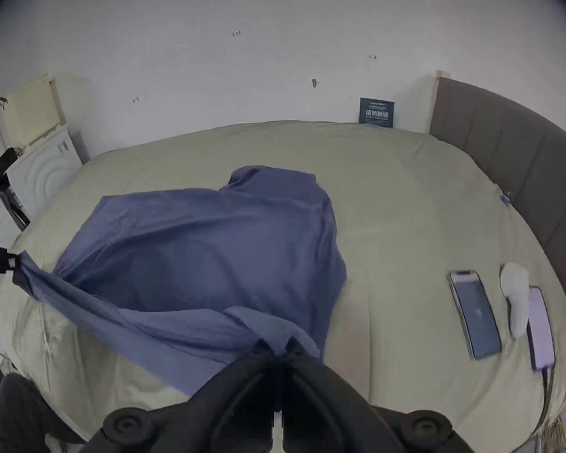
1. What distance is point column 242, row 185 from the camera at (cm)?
40.0 cm
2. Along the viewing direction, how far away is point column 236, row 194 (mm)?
385 mm
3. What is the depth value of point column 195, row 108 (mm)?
940 mm
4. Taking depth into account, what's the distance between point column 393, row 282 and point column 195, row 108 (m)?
1.145 m
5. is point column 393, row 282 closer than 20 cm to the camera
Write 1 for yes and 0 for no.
0
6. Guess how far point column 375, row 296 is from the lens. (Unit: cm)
25.5 cm
